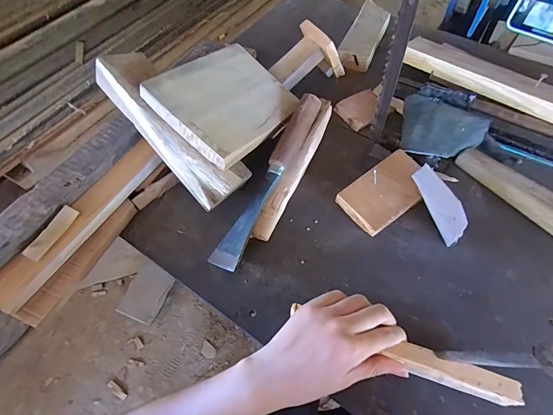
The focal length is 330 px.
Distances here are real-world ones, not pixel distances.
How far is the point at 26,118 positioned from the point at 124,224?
993 mm

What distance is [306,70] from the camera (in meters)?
0.525

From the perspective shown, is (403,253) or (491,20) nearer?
(403,253)

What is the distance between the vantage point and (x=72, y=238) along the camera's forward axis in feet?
1.254

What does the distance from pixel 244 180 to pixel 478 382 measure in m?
0.310

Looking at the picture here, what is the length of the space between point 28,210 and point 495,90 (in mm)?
645

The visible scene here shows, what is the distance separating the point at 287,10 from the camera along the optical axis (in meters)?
0.694

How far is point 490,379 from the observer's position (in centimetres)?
29.2

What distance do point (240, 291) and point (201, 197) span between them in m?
0.122

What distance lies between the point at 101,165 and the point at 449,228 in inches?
17.23

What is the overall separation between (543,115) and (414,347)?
38.8 cm

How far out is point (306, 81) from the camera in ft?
1.781

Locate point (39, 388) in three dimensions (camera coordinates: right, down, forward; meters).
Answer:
(-0.727, 0.553, 1.004)

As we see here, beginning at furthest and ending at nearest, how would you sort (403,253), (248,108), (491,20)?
(491,20) → (248,108) → (403,253)

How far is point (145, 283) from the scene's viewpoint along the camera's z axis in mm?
1018

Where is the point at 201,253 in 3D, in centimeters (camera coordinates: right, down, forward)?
(-9.2, 5.7, 40.4)

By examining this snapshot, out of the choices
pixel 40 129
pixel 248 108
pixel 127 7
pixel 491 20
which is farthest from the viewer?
pixel 127 7

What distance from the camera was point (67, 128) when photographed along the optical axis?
46.03 inches

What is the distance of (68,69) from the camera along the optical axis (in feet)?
3.842

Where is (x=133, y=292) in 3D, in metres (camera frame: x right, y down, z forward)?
(-0.460, 0.272, 1.051)

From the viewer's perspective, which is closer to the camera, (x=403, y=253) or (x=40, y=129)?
(x=403, y=253)

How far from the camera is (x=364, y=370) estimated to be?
294 millimetres

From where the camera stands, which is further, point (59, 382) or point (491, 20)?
point (59, 382)
